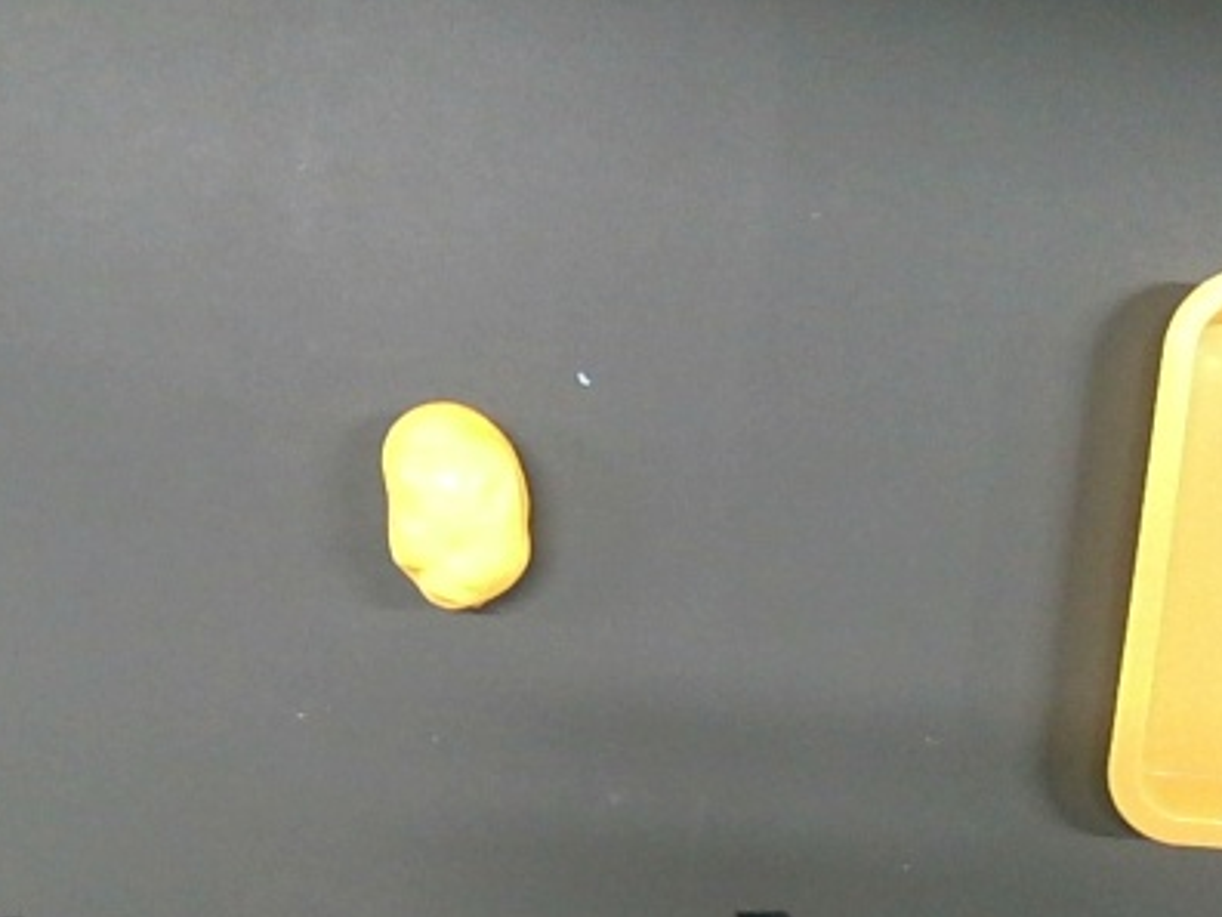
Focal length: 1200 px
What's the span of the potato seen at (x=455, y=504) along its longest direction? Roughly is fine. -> approximately 9 centimeters
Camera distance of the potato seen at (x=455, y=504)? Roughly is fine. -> approximately 53 centimeters
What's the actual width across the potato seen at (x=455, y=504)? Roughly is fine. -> approximately 7 centimeters
